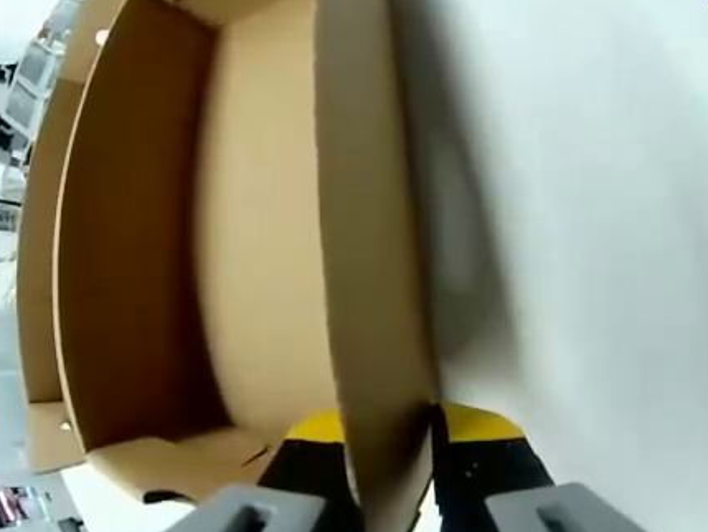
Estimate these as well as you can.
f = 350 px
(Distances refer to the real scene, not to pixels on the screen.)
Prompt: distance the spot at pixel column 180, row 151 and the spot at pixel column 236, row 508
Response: 212 mm

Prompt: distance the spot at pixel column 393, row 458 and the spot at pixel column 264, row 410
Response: 113 mm

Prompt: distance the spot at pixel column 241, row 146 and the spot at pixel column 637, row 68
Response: 213 mm

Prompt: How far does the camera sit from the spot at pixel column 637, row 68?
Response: 100 mm

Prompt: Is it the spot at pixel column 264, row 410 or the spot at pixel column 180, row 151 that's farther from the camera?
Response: the spot at pixel column 180, row 151

